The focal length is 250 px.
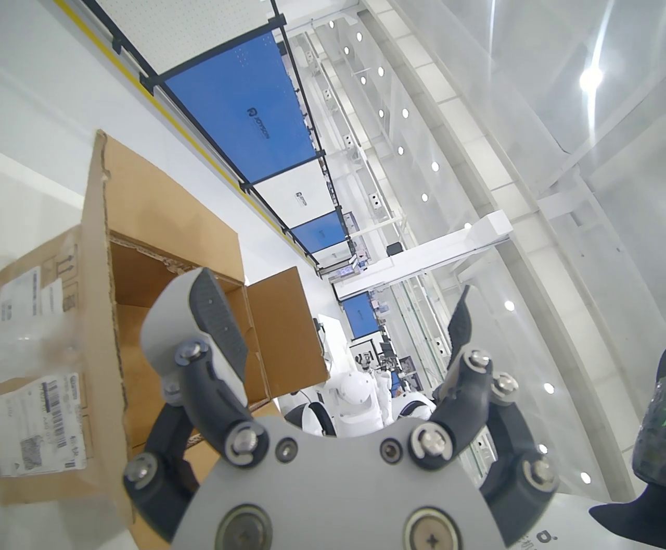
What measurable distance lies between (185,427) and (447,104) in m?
6.351

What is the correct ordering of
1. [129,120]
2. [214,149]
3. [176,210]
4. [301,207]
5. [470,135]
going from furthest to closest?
[470,135], [301,207], [214,149], [129,120], [176,210]

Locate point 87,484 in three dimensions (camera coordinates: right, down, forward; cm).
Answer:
(-19.5, 16.1, 17.0)

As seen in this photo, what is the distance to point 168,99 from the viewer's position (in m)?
1.961

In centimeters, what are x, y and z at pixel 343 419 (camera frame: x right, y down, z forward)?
(0.7, 32.0, 54.3)

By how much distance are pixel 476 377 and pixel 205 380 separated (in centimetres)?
8.3

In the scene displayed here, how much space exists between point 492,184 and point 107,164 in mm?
5500

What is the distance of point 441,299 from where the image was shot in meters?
6.975

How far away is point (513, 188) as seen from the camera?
4.466m

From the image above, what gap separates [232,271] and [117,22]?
7.337 feet

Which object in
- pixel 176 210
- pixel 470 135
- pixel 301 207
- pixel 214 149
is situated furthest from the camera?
pixel 470 135

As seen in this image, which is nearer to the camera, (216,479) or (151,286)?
(216,479)

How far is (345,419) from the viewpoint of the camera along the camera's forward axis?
54.3 centimetres

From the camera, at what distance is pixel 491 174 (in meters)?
4.559

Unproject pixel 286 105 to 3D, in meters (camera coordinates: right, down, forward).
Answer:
(-0.508, -1.621, 2.325)

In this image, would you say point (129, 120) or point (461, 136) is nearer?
point (129, 120)

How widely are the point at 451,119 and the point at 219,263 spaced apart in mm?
5882

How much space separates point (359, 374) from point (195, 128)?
275.3cm

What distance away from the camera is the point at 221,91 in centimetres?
203.4

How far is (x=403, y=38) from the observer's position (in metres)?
5.297

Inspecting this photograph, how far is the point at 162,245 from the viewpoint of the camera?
30.9cm

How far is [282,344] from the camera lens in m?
0.471
